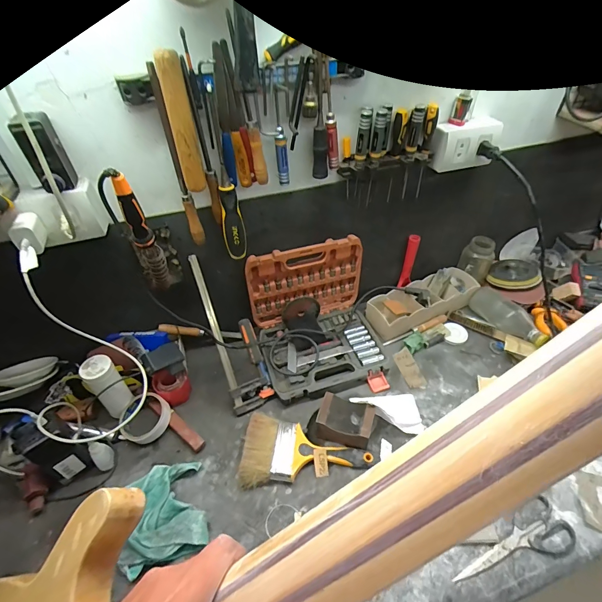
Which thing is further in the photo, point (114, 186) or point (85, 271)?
point (85, 271)

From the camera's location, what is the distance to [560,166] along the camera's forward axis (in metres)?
0.777

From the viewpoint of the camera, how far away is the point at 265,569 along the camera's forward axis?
200mm

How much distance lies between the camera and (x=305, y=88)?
19.41 inches

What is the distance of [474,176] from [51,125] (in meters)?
0.718

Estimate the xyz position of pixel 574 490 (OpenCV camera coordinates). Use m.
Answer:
(0.442, 0.307, 0.561)

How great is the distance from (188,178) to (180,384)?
379mm

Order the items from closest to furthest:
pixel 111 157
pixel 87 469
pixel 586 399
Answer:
pixel 586 399 < pixel 111 157 < pixel 87 469

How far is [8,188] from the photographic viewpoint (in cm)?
45.5

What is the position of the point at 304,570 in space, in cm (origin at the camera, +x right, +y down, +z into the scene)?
(0.2, 14.3, 18.4)

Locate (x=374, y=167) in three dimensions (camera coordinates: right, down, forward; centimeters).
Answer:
(13.0, -23.5, 60.8)

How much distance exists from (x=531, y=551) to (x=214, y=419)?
539 mm

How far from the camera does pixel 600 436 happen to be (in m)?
0.135

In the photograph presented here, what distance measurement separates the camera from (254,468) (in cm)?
57.4

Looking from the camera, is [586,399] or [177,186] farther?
[177,186]

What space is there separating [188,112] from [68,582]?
512mm

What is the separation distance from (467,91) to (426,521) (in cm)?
67.3

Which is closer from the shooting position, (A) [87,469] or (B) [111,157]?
(B) [111,157]

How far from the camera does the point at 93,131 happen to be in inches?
18.25

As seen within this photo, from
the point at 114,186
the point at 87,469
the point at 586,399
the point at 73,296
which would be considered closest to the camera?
the point at 586,399

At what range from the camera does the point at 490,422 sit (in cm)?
15.5

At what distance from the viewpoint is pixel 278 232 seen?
26.58 inches

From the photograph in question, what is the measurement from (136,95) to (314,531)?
51.0cm
